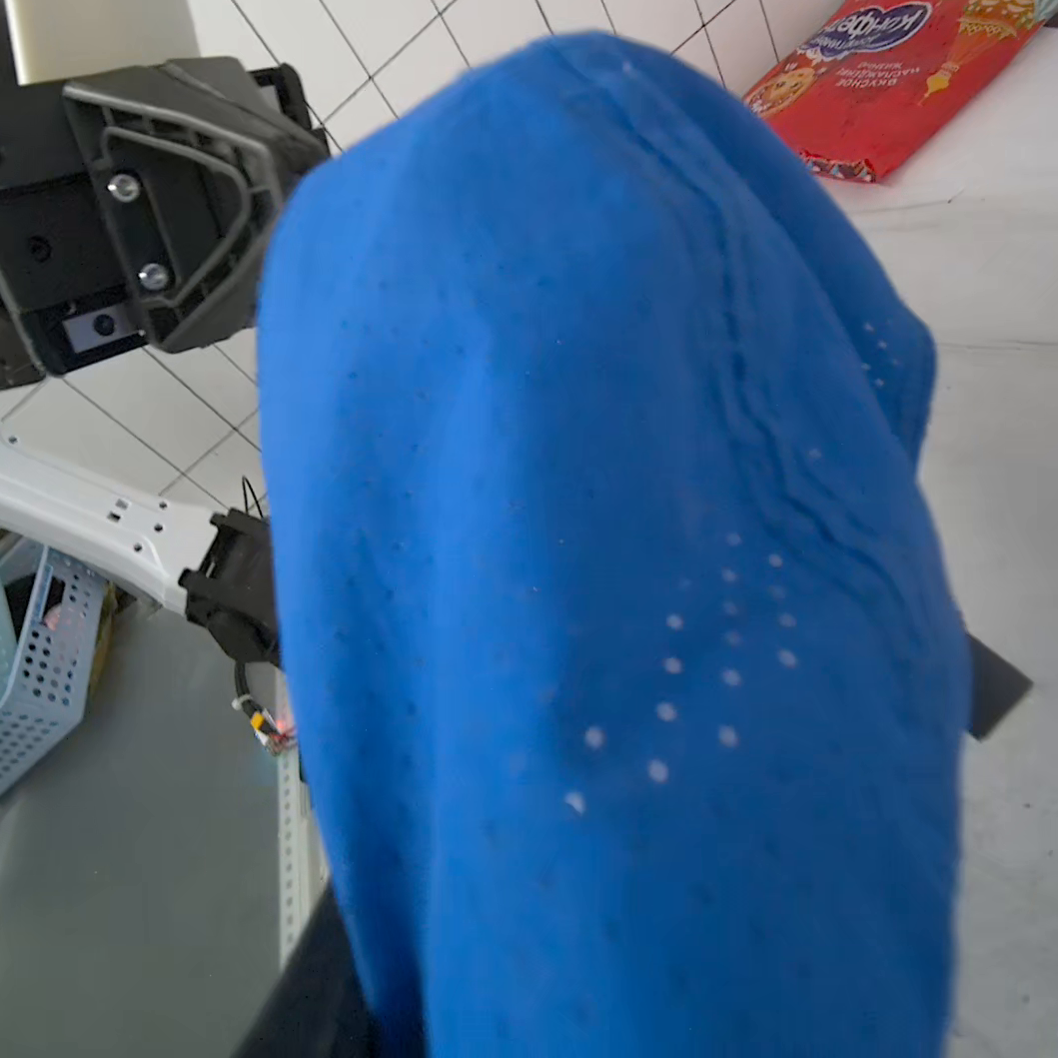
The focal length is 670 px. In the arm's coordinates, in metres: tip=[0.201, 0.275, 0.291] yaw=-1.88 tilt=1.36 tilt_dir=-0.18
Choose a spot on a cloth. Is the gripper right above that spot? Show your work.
Cloth: at (629, 926)
Going straight down, the gripper lands at: (470, 842)
Offset right in the image ≈ 0.032 m
Offset up in the image ≈ -0.021 m
Image right, in the arm's axes = (cos(yaw), sin(yaw)) = (cos(-1.88), sin(-1.88)) = (-0.304, -0.953)
Image up, in the arm's axes = (-sin(yaw), cos(yaw)) = (0.953, -0.304)
Move = offset right × image right + offset up × image up = 0.032 × (-0.304, -0.953) + (-0.021) × (0.953, -0.304) = (-0.030, -0.024) m
Target = tip + move = (0.201, 0.275) + (-0.030, -0.024) = (0.171, 0.251) m
Distance to move = √((-0.030)² + (-0.024)²) = 0.038 m
Lined up (within 0.02 m)? 0.038 ≥ 0.02, so no
